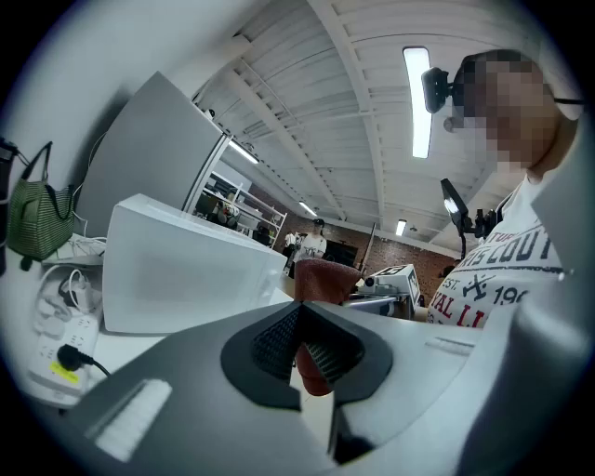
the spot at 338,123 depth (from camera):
173.3 centimeters
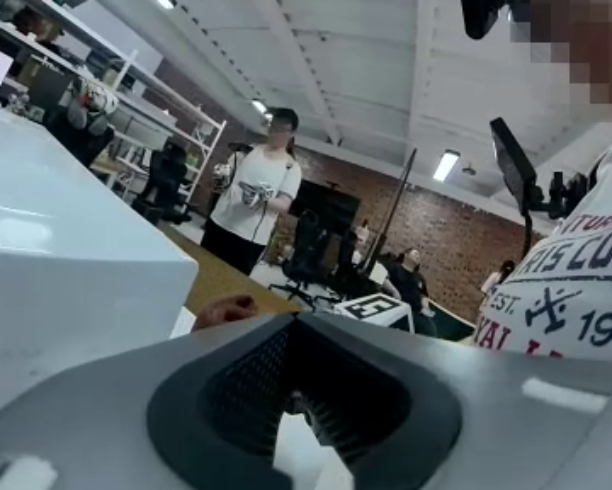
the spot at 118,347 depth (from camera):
9.4 centimeters
